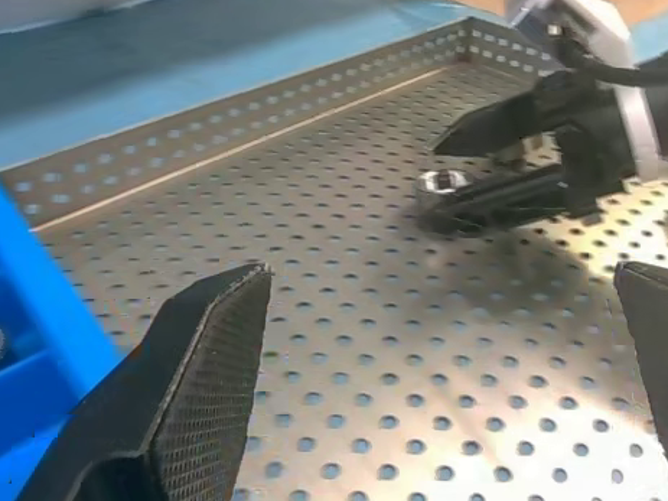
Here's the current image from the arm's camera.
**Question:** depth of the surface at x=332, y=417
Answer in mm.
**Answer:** The camera is 236 millimeters from the surface at x=332, y=417.

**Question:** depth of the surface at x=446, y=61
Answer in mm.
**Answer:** The camera is 507 millimeters from the surface at x=446, y=61.

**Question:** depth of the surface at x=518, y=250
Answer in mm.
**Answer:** The camera is 308 millimeters from the surface at x=518, y=250.

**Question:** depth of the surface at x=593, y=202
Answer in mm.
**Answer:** The camera is 277 millimeters from the surface at x=593, y=202.

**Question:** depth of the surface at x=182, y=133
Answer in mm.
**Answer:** The camera is 378 millimeters from the surface at x=182, y=133.

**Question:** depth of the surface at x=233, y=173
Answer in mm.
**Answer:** The camera is 387 millimeters from the surface at x=233, y=173.

